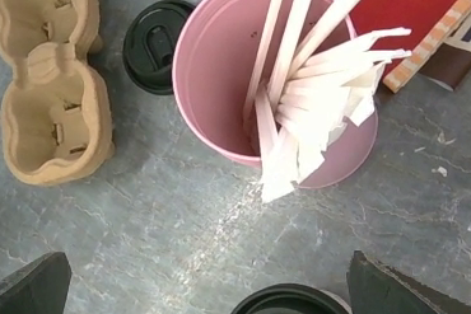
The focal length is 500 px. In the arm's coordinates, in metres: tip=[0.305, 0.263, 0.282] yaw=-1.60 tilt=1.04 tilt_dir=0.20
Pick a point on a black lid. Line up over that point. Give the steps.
Black lid: at (149, 43)
Where the gripper would land: (329, 260)
Gap right in the image: about -0.152 m
Gap up in the image: about 0.198 m
Image right, in the arm's axes = (cos(yaw), sin(yaw)) = (cos(-1.60), sin(-1.60)) = (-0.029, -1.000)
Image up, in the arm's axes = (-sin(yaw), cos(yaw)) = (1.000, -0.029)
Move = gap right * image right + gap up * image up = -0.152 * (-0.029, -1.000) + 0.198 * (1.000, -0.029) = (0.202, 0.146) m
Goal = tip + move = (0.305, 0.263) + (0.202, 0.146) = (0.507, 0.409) m
Distance to move = sqrt(0.202^2 + 0.146^2) = 0.249 m
Lined up before the move (within 0.02 m)? 0.249 >= 0.02, so no
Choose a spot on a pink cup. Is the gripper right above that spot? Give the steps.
Pink cup: at (214, 54)
Where the gripper would land: (329, 260)
Gap right in the image: about -0.052 m
Gap up in the image: about 0.133 m
Image right, in the arm's axes = (cos(yaw), sin(yaw)) = (cos(-1.60), sin(-1.60)) = (-0.029, -1.000)
Image up, in the arm's axes = (-sin(yaw), cos(yaw)) = (1.000, -0.029)
Move = gap right * image right + gap up * image up = -0.052 * (-0.029, -1.000) + 0.133 * (1.000, -0.029) = (0.135, 0.048) m
Goal = tip + move = (0.305, 0.263) + (0.135, 0.048) = (0.440, 0.311) m
Distance to move = sqrt(0.135^2 + 0.048^2) = 0.143 m
Lined up (within 0.02 m)? 0.143 >= 0.02, so no
